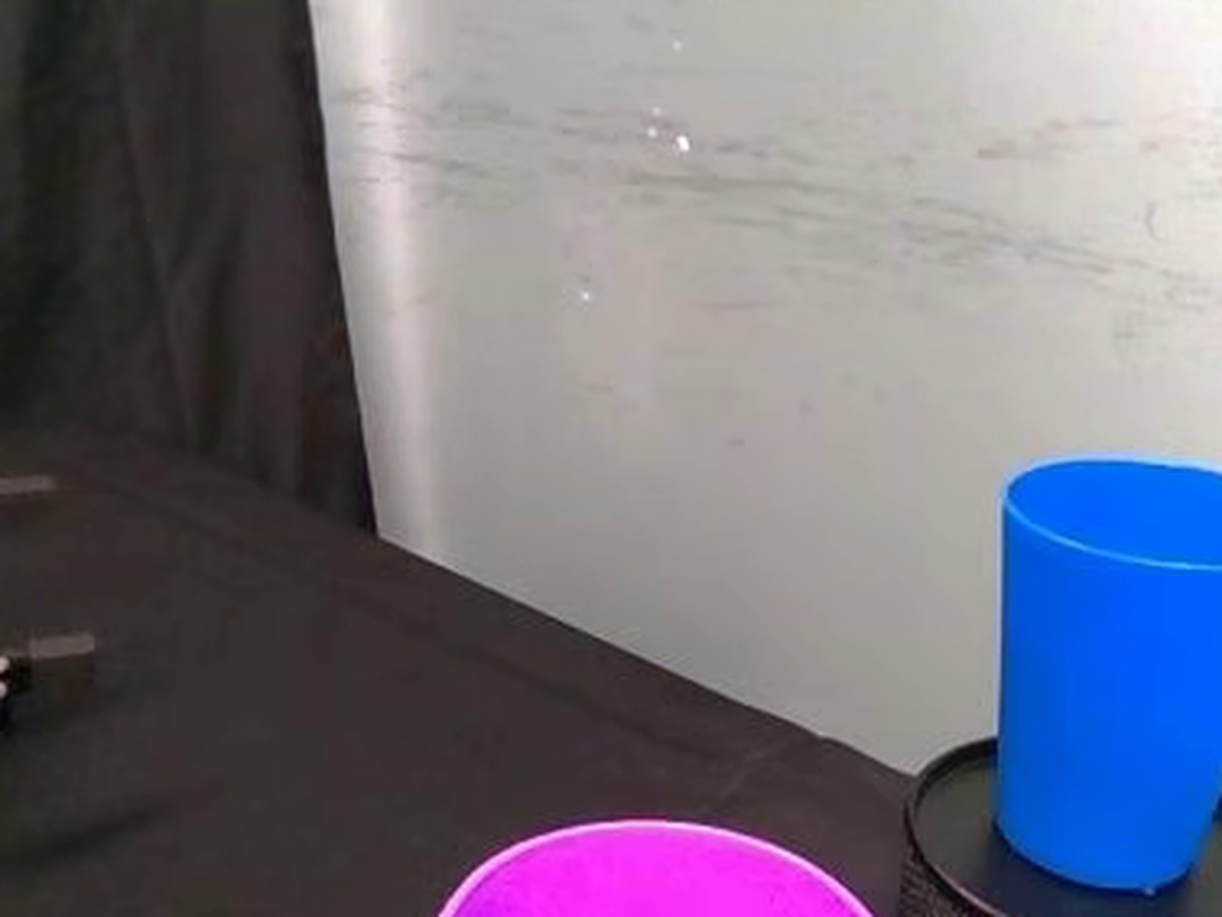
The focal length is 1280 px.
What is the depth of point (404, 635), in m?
0.587
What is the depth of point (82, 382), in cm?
91.8
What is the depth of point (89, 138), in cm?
86.2
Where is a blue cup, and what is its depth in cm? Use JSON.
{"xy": [1158, 577], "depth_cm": 24.0}
